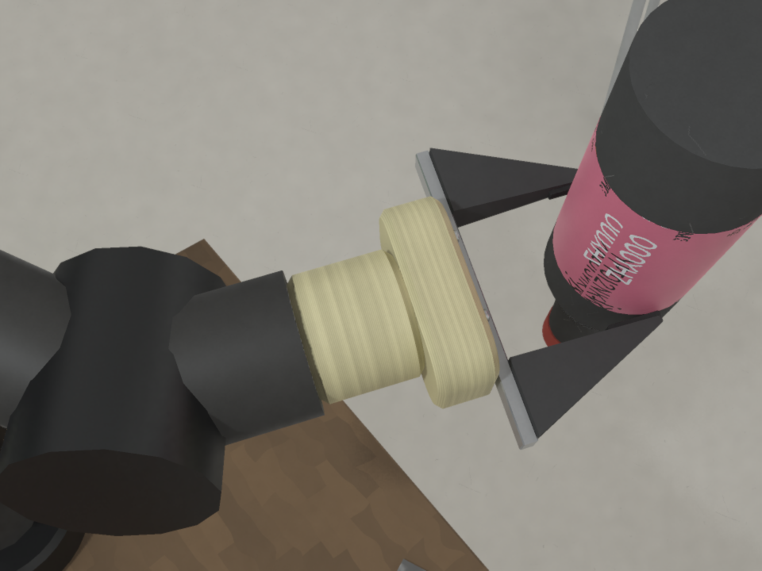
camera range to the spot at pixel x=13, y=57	227.8 cm
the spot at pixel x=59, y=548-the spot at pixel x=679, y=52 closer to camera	The spot at pixel x=679, y=52
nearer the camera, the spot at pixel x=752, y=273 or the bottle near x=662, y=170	The bottle near x=662, y=170
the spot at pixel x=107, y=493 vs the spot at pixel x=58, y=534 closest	The spot at pixel x=107, y=493
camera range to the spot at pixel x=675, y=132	21.0 cm
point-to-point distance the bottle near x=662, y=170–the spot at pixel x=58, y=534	44.0 cm
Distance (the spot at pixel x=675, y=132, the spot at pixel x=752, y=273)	175.4 cm
